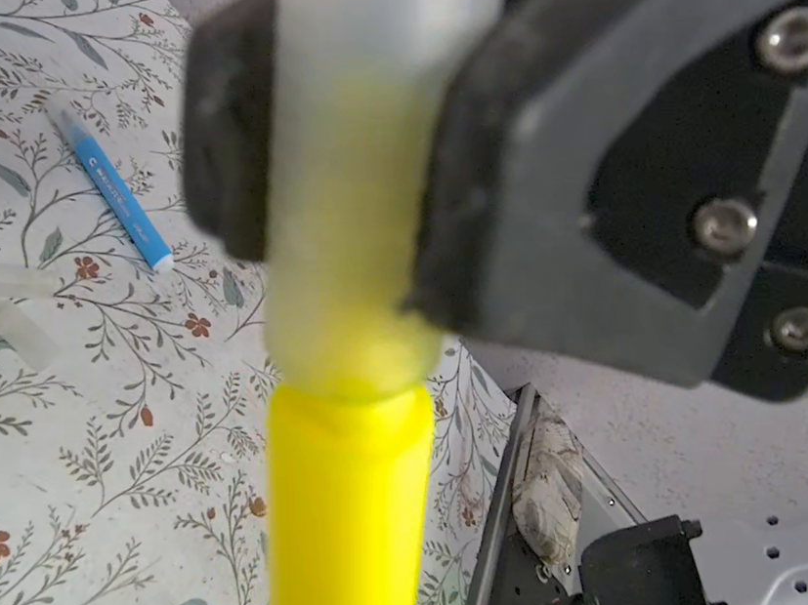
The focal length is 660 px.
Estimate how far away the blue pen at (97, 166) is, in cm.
43.2
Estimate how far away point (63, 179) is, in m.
0.399
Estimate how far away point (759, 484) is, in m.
0.657
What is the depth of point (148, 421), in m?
0.350
